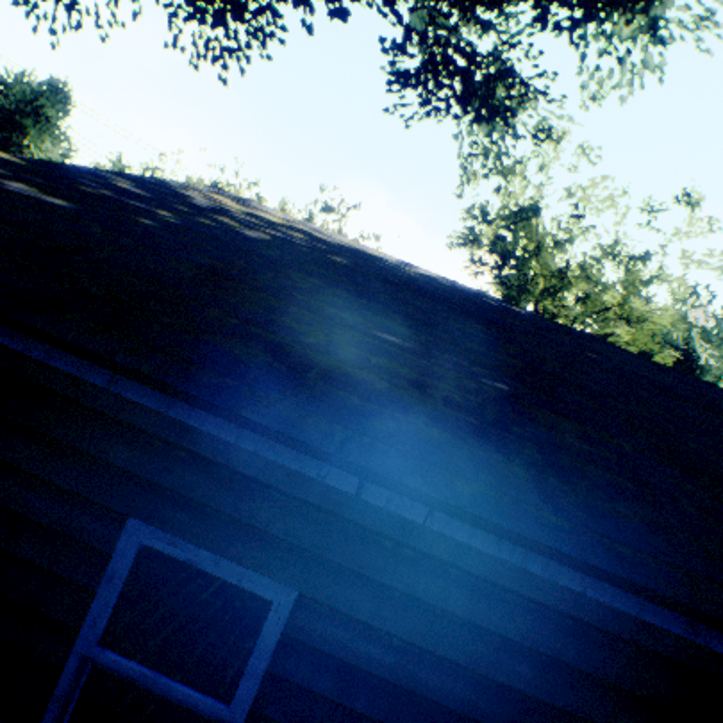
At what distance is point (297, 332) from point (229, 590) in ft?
24.6

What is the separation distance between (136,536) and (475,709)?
2083 millimetres

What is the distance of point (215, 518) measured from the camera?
3169 millimetres

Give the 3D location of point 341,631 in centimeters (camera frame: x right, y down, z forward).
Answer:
(-11, 148, 307)

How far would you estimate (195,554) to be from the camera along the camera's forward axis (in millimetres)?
3143

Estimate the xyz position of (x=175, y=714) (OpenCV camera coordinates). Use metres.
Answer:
(-1.88, 3.60, 5.67)

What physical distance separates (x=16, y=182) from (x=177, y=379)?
9.61 feet

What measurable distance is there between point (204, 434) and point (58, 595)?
1221 mm

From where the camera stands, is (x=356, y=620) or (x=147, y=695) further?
(x=147, y=695)

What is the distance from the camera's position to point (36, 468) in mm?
3259

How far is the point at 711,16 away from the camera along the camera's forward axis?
72.5ft

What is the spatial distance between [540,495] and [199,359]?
4.52 feet

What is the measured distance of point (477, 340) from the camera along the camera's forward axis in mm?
4682

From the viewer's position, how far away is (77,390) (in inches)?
129

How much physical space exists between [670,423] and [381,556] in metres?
2.61

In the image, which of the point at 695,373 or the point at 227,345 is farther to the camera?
the point at 695,373

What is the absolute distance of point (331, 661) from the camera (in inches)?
120

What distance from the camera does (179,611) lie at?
7.79 metres

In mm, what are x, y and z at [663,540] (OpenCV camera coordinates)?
(1145, 683, 2125)

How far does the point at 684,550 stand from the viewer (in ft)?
6.89

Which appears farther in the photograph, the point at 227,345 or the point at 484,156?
the point at 484,156

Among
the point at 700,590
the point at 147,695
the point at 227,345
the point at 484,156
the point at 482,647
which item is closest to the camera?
the point at 700,590

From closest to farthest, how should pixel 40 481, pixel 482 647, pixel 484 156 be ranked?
pixel 482 647 → pixel 40 481 → pixel 484 156
